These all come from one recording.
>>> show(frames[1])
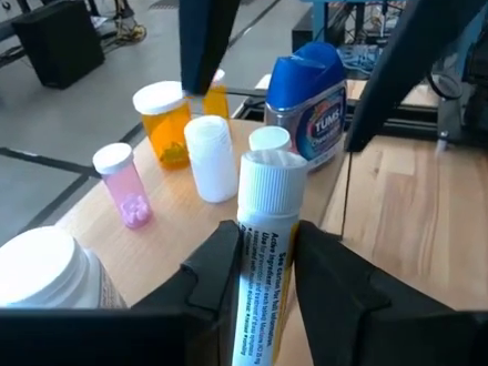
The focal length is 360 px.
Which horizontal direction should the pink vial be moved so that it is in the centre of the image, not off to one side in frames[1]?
right
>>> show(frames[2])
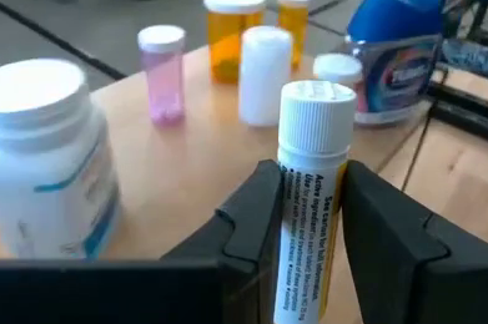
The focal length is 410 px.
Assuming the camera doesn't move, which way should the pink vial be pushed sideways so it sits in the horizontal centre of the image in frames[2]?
right
